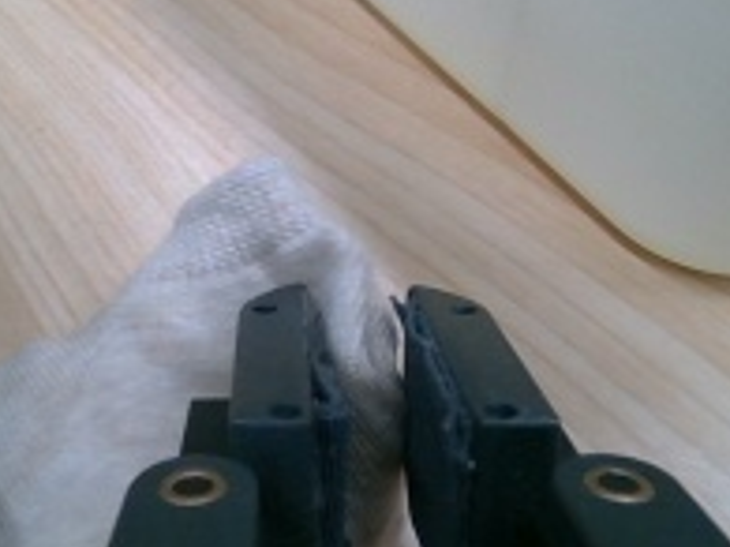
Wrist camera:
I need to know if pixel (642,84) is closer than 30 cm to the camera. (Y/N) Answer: Y.
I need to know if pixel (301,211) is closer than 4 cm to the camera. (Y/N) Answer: N.
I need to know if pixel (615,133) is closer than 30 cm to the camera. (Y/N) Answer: Y.
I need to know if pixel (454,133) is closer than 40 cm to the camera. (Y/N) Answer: Y.
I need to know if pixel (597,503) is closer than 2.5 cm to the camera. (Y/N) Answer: N.
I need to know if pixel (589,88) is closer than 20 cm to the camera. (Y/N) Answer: Y.
